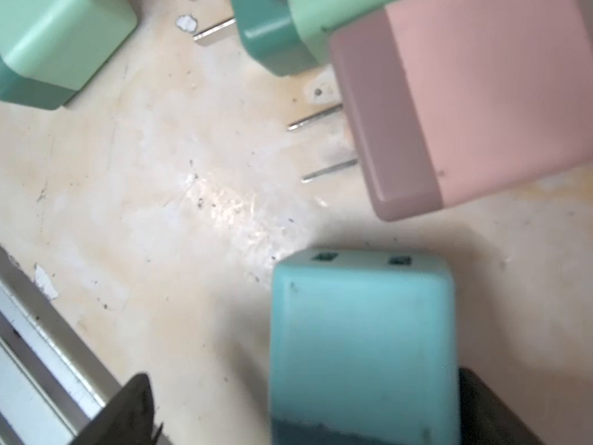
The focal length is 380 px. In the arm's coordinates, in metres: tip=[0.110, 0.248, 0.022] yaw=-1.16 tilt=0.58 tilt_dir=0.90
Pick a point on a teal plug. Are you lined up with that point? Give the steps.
Teal plug: at (365, 354)
Going straight down, the gripper lands at: (296, 400)
Offset right in the image ≈ 0.018 m
Offset up in the image ≈ 0.015 m
Image right, in the arm's axes = (cos(yaw), sin(yaw)) = (cos(-1.16), sin(-1.16)) = (0.399, -0.917)
Image up, in the arm's axes = (-sin(yaw), cos(yaw)) = (0.917, 0.399)
Move = offset right × image right + offset up × image up = 0.018 × (0.399, -0.917) + 0.015 × (0.917, 0.399) = (0.021, -0.011) m
New position = tip + move = (0.110, 0.248) + (0.021, -0.011) = (0.131, 0.237) m
Distance to move = √(0.021² + (-0.011)²) = 0.024 m
Lined up (within 0.02 m)? 0.024 ≥ 0.02, so no
